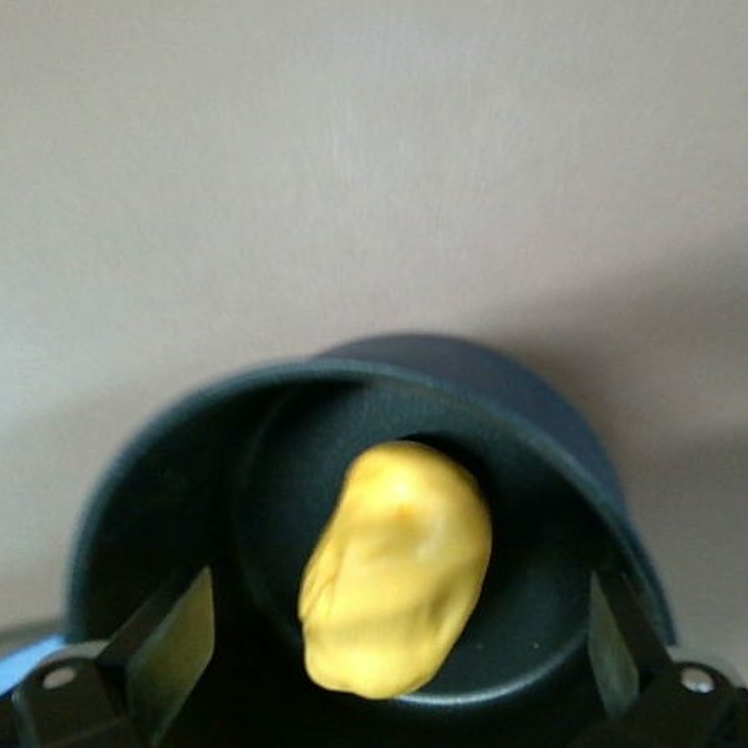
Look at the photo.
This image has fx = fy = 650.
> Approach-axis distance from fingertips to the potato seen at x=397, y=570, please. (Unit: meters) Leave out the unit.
0.023
